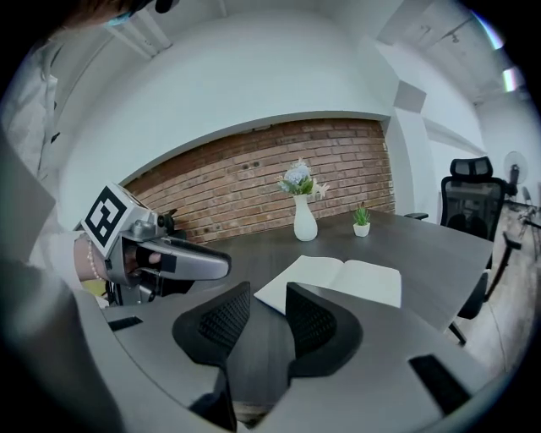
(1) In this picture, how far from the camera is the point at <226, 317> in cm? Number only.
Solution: 6.8
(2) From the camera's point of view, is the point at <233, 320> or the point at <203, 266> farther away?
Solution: point at <203, 266>
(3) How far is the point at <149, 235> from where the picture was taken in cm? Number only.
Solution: 12.4
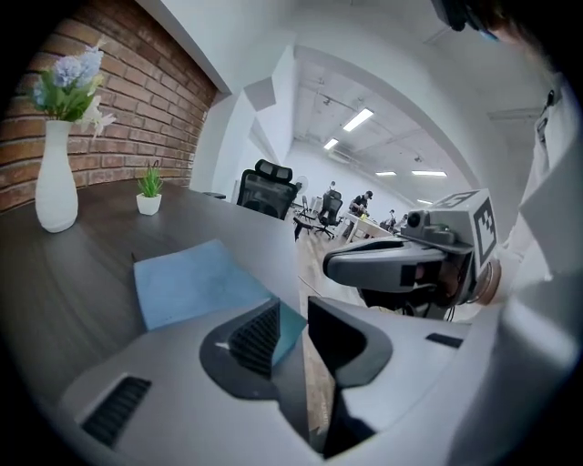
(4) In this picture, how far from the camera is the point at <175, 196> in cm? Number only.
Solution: 43.0
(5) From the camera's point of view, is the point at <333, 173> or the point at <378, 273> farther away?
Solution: point at <333, 173>
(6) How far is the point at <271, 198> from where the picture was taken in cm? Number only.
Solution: 121.6
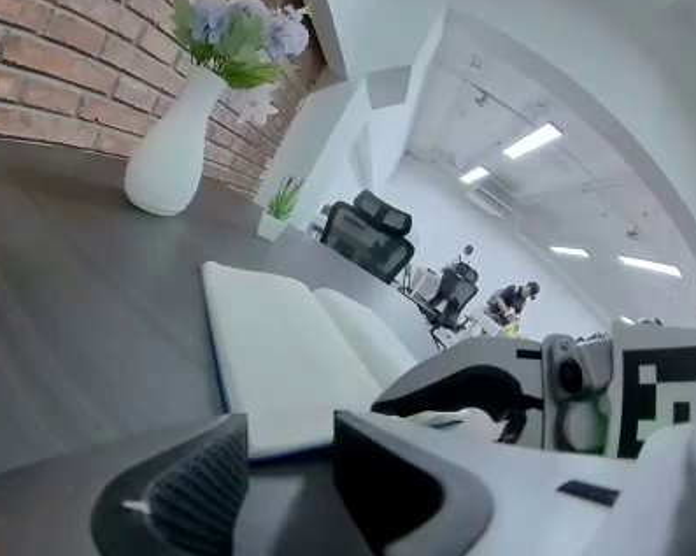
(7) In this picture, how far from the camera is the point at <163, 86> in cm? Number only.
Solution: 44.5
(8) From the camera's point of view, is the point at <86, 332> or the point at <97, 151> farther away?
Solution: point at <97, 151>
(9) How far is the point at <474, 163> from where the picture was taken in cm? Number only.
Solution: 465.7
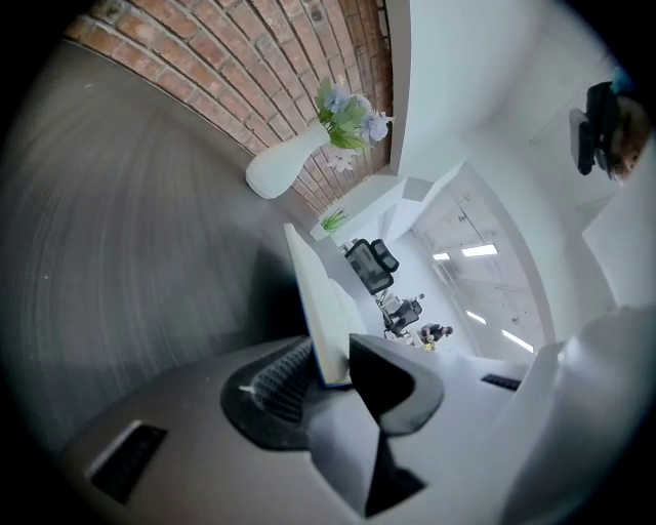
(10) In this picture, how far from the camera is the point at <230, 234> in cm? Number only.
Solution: 16.8
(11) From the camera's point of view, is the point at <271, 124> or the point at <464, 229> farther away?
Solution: point at <464, 229>
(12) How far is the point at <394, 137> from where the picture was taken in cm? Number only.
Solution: 74.8
